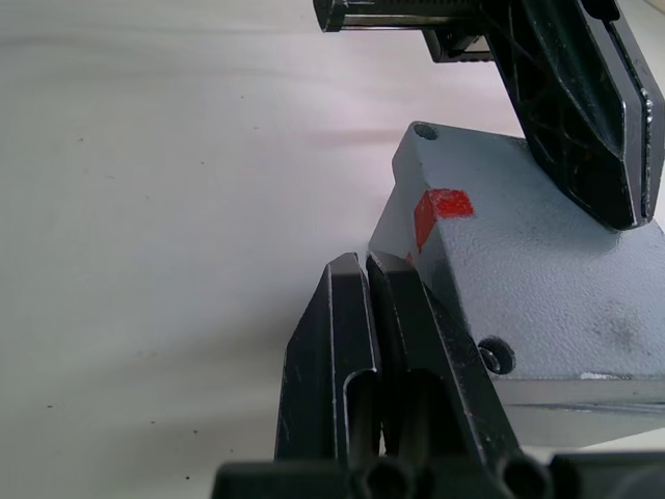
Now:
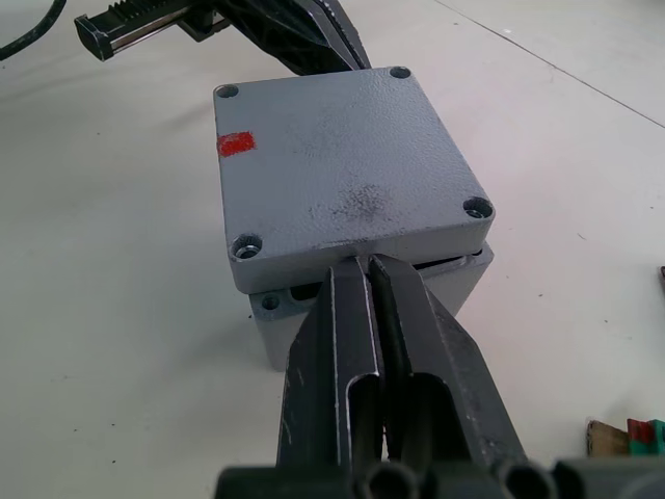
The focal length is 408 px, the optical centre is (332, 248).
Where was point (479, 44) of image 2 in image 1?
hidden
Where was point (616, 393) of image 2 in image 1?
out of view
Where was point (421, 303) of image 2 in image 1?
on the gripper
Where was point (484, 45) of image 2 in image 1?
hidden
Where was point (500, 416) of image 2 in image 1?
on the gripper
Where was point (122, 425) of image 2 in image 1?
[208, 442]
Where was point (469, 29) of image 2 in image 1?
hidden
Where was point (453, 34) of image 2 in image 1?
hidden
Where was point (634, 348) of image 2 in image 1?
out of view
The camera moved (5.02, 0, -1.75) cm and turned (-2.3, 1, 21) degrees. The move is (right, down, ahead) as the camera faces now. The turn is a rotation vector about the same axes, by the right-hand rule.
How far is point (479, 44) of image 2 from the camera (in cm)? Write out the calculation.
In image 1: hidden, so can't triangulate
Estimated depth ~ 26.9 cm
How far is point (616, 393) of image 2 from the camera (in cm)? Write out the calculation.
In image 1: out of view, so can't triangulate
Estimated depth ~ 13.1 cm
